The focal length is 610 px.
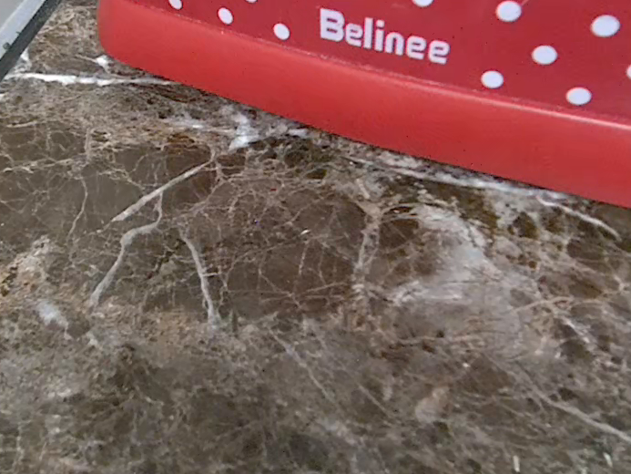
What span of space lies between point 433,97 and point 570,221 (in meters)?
0.062

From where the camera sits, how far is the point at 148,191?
0.237 m

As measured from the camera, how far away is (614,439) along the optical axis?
18.9 centimetres

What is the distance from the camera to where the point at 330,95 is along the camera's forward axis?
225mm

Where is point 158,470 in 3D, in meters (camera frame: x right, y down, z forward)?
(-0.047, 0.063, 0.181)

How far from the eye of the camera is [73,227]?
0.228m

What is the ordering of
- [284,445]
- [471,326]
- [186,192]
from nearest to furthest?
[284,445]
[471,326]
[186,192]

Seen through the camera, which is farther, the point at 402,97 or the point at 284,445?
the point at 402,97

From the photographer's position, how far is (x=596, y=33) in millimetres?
178

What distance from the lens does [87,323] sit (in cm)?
20.6

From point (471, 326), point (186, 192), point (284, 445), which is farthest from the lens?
point (186, 192)

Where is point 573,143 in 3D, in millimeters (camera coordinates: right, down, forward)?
(77, -28, 204)

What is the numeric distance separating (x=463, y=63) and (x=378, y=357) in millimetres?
90

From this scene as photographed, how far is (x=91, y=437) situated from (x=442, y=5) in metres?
0.162

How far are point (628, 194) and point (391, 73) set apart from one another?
80 mm

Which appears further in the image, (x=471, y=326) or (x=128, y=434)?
(x=471, y=326)

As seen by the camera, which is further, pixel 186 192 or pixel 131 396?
pixel 186 192

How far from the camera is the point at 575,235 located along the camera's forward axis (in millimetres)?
225

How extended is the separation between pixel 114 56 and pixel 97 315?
0.114 meters

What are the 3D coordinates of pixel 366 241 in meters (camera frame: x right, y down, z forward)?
(0.016, 0.000, 0.224)

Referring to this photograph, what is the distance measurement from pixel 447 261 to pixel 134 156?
12.9 centimetres

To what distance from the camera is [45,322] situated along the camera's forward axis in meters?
0.206

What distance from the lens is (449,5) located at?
18.6 centimetres
